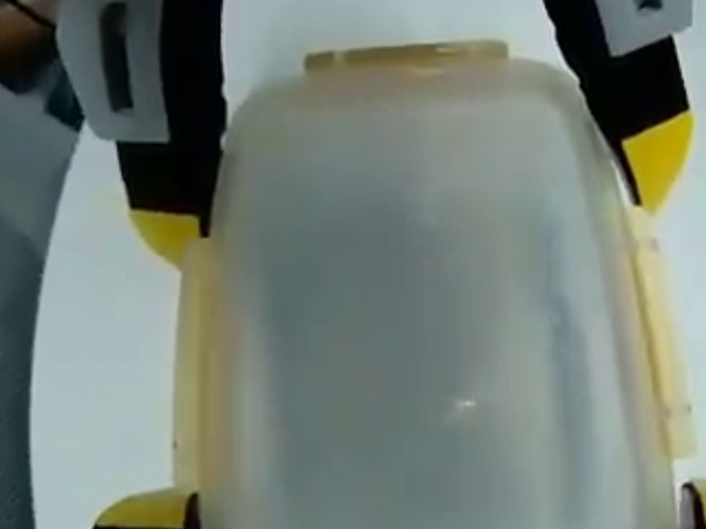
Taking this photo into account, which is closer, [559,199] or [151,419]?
[559,199]

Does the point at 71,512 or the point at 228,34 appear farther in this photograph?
the point at 228,34

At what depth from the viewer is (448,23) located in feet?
0.760

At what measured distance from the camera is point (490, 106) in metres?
0.144

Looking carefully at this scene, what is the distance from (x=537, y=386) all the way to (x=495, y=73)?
10.4cm

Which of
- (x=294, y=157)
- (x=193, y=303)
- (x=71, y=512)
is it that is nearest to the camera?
(x=193, y=303)

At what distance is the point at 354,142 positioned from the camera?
0.480 feet

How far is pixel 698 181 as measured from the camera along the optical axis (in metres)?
0.174

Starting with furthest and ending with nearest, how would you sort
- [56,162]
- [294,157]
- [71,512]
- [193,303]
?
[56,162] → [71,512] → [294,157] → [193,303]

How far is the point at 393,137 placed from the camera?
146mm

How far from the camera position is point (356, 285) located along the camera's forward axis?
13.3cm

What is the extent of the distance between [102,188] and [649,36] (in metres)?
0.252

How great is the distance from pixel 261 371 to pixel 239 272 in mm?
29

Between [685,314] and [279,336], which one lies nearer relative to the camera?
[279,336]

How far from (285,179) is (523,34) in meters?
0.169

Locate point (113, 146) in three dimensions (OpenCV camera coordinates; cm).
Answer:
(-14.1, -6.7, 24.0)

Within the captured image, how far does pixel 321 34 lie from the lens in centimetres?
24.3

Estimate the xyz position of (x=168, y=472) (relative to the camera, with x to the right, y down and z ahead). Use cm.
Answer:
(-7.9, 8.3, 16.8)

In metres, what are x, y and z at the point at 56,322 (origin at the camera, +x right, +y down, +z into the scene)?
(-0.154, 0.028, 0.204)

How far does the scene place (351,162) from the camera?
14.4 centimetres

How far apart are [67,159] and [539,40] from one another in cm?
28.8

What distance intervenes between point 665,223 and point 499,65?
4.02 inches

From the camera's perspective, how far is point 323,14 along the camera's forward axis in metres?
0.250
